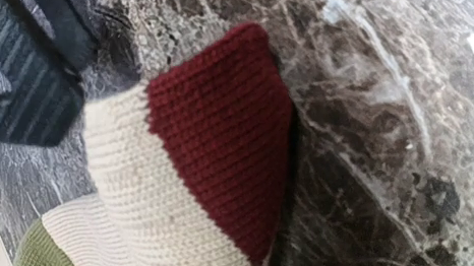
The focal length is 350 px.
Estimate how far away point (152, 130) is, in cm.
6.1
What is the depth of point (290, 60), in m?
0.079
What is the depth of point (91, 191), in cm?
13.3
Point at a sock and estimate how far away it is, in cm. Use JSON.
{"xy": [187, 149], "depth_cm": 6.2}
